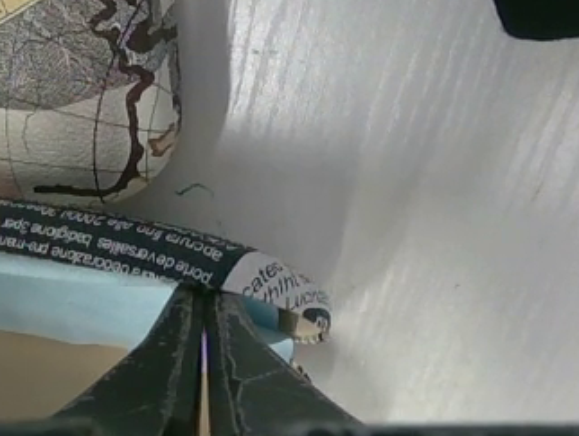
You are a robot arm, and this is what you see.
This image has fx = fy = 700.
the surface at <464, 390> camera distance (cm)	18.9
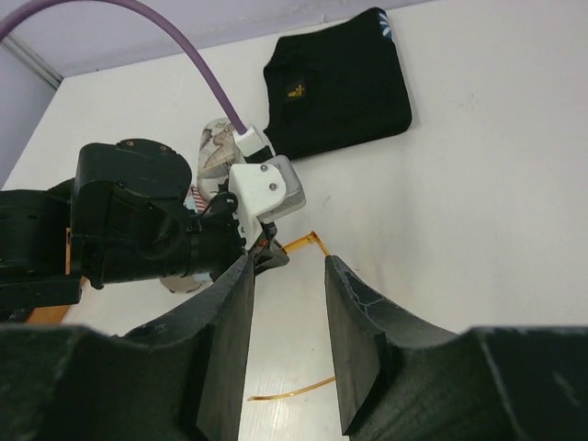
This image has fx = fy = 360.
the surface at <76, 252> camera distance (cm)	24.1
